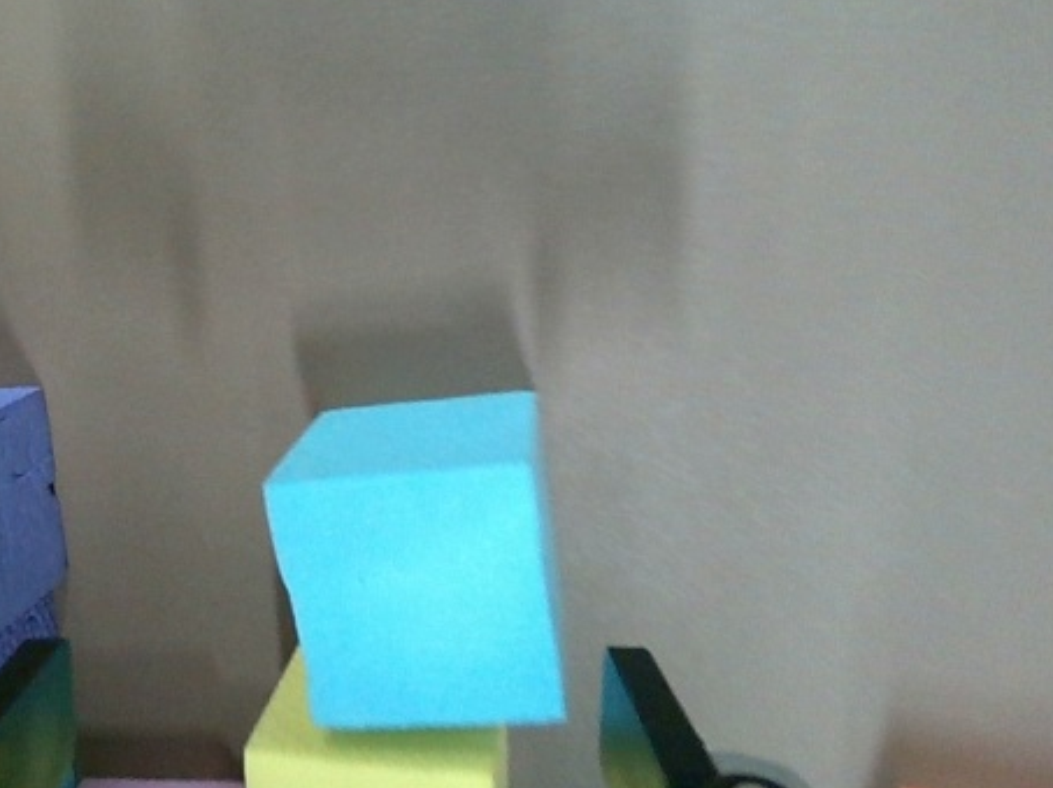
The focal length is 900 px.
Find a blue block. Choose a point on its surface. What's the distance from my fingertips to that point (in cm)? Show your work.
Where the fingertips would meet: at (339, 692), depth: about 16.4 cm
Blue block: at (412, 533), depth: about 16.9 cm
Forward = object depth - fingertip depth = 16.9 - 16.4 = 0.5 cm
Right of the fingertips: about 1.4 cm
Down from the fingertips: about -2.8 cm
Distance = sqrt(forward^2 + right^2 + down^2) = sqrt(0.5^2 + 1.4^2 + (-2.8)^2) = 3.2 cm
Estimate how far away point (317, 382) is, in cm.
25.1
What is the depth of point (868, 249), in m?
0.22
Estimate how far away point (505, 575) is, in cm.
16.7
